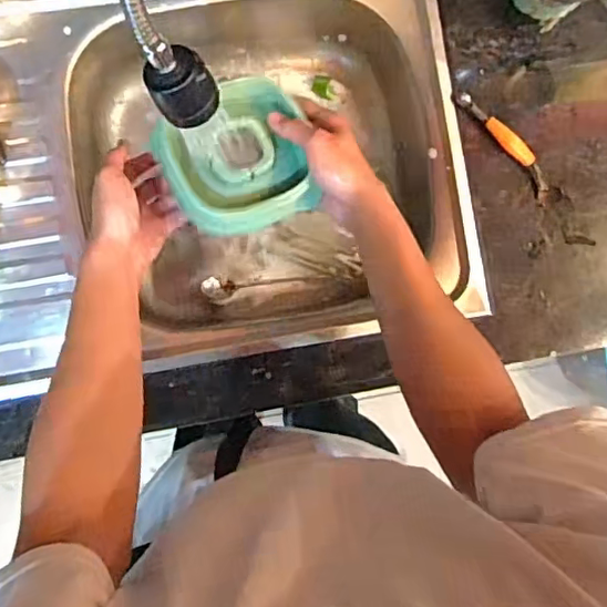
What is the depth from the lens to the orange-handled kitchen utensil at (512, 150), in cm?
68.4
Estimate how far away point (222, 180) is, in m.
0.56
